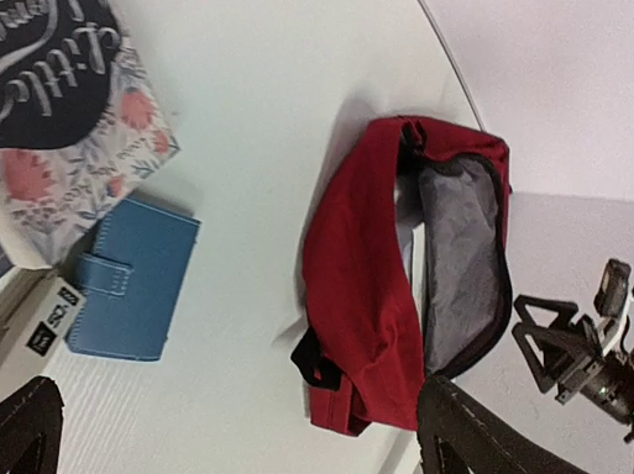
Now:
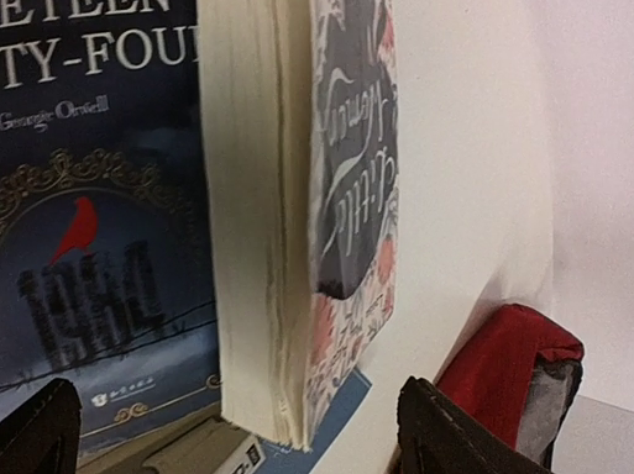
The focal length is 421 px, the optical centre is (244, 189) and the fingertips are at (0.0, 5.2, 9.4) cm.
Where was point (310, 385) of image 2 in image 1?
[26, 215]
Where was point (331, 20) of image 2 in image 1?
out of view
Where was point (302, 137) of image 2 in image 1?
out of view
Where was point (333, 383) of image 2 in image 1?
[80, 216]
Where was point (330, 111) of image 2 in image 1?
out of view
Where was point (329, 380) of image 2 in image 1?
[70, 213]
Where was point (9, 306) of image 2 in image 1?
out of view
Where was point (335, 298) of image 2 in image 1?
[37, 149]
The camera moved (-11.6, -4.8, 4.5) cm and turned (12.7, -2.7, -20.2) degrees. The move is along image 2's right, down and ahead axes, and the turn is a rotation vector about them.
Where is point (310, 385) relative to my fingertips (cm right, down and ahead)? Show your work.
In image 1: (26, 215)
Lens distortion: too large to triangulate
Depth: about 12.6 cm
Right of the camera: about 2.2 cm
Down from the camera: about 6.4 cm
Offset = (right, down, depth) - fingertips = (2.2, 6.4, 12.6) - (0.0, 5.2, 9.4) = (2.2, 1.2, 3.2) cm
Would the fingertips close on that exact spot? no
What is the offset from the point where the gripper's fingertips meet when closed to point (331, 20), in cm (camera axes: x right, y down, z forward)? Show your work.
In image 1: out of view, so can't triangulate
Depth: about 12.6 cm
Right of the camera: about 2.8 cm
Down from the camera: about -5.4 cm
Offset = (right, down, depth) - fingertips = (2.8, -5.4, 12.6) - (0.0, 5.2, 9.4) = (2.8, -10.6, 3.2) cm
Would the fingertips close on that exact spot? no
